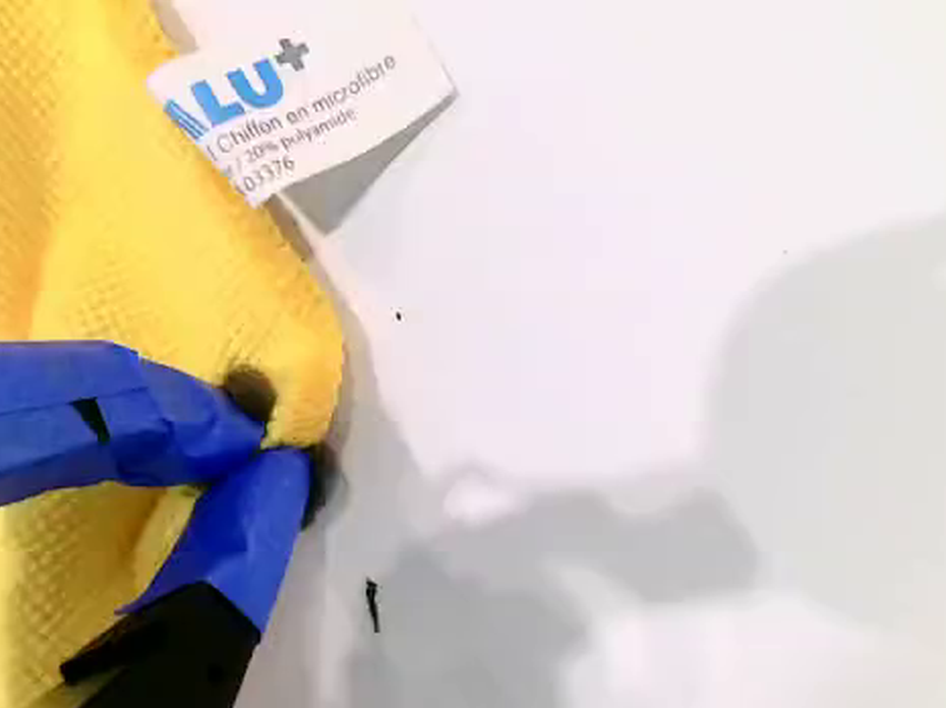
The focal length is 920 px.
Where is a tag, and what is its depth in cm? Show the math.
Pixel: (283, 106)
Edge pixels: (196, 142), (418, 31)
Size in the image = √((418 - 196)² + (142 - 31)²) = 248 px
True size ≈ 4.1 cm
Depth = focal length · true size / size in the image = 920 · 4.1 / 248 = 15.2 cm
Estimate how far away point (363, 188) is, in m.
0.16
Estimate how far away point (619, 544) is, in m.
0.14
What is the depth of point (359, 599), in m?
0.17
